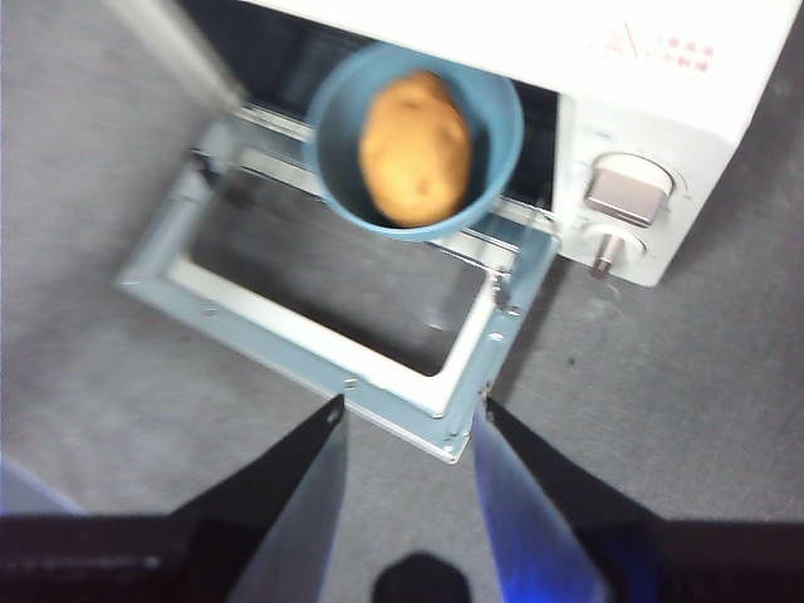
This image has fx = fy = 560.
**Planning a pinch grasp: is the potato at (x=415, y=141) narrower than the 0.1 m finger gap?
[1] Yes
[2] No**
1

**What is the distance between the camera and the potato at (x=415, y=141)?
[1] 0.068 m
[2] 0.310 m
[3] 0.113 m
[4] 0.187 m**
2

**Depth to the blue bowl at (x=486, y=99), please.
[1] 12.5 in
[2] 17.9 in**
1

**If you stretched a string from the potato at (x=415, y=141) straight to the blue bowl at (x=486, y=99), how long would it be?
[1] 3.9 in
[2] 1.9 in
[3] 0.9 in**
2

